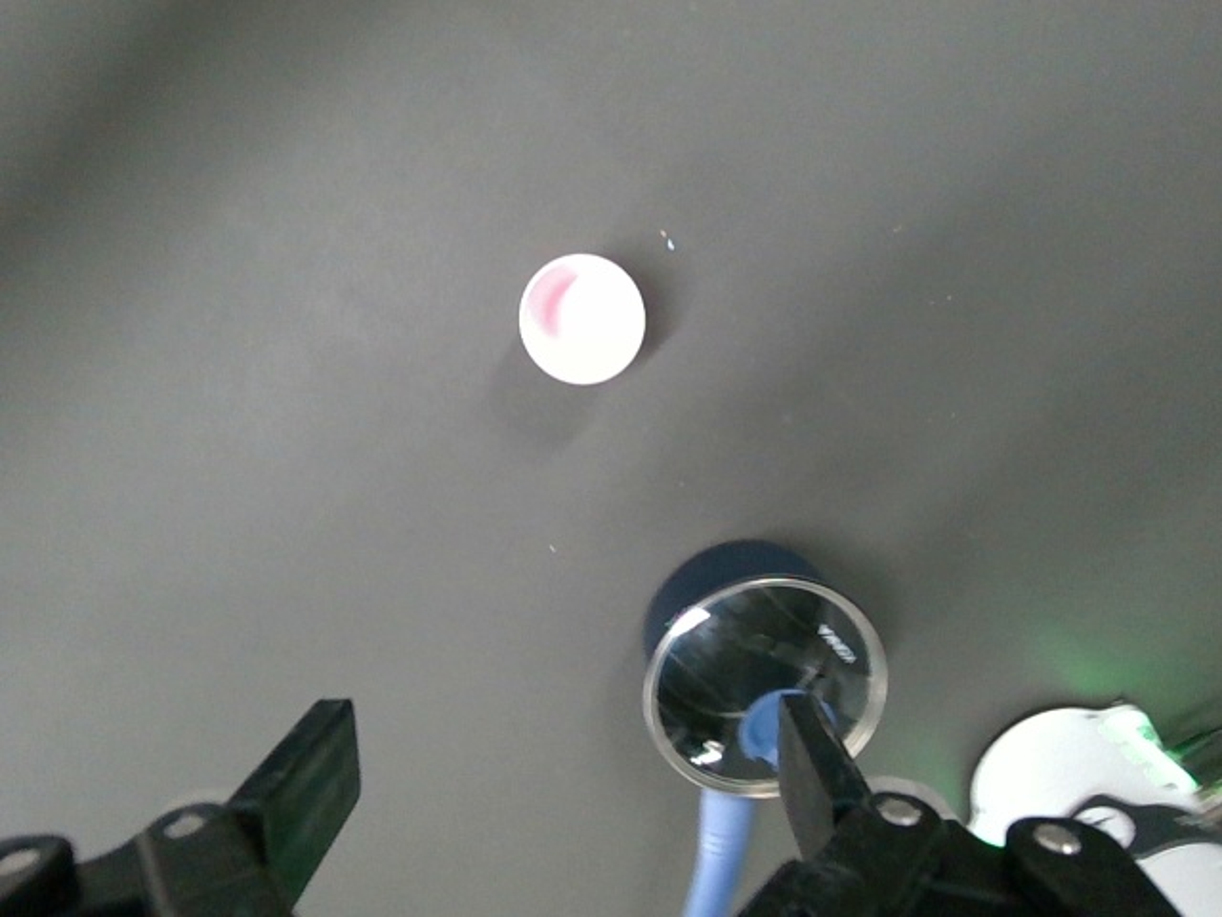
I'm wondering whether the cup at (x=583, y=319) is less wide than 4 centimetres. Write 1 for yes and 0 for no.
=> 0
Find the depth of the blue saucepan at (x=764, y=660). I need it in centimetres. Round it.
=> Depth: 52 centimetres.
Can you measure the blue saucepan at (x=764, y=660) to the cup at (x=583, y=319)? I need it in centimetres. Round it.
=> 27 centimetres or so.
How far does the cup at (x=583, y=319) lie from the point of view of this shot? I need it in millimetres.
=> Somewhere near 493 millimetres.
